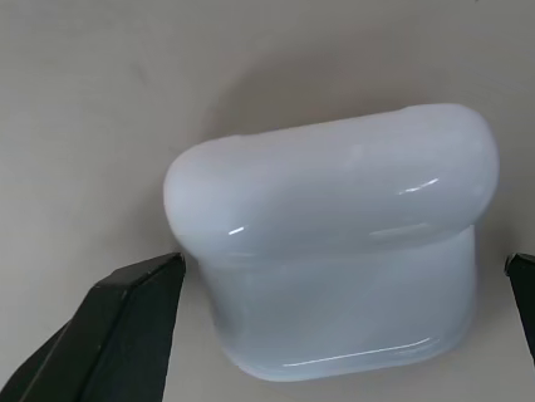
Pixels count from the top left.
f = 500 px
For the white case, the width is 4.7 cm.
